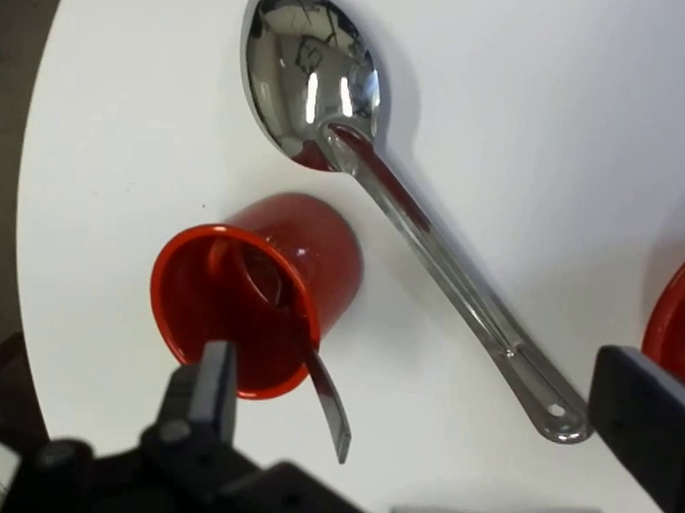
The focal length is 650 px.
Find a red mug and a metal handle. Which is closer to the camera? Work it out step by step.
Red mug: at (258, 274), depth ≈ 38.4 cm
Metal handle: at (554, 405), depth ≈ 33.7 cm
Comparison: 33.7 < 38.4
Answer: metal handle
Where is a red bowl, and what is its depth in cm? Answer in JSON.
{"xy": [673, 347], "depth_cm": 27.8}
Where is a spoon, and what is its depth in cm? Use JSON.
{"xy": [306, 54], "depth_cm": 31.6}
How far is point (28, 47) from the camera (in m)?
1.251
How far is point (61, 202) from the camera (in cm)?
44.1
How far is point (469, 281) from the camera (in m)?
0.328
